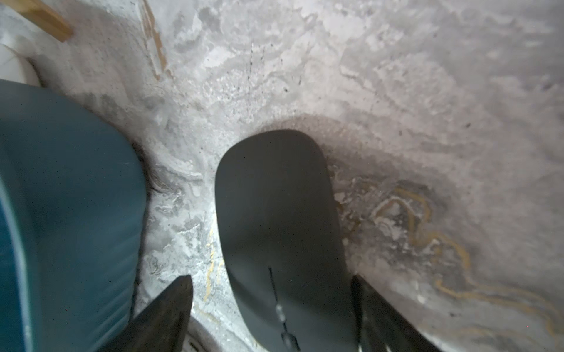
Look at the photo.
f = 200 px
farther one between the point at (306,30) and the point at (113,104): the point at (113,104)
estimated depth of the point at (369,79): 7.8 centimetres
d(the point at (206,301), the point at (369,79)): 15.8 centimetres
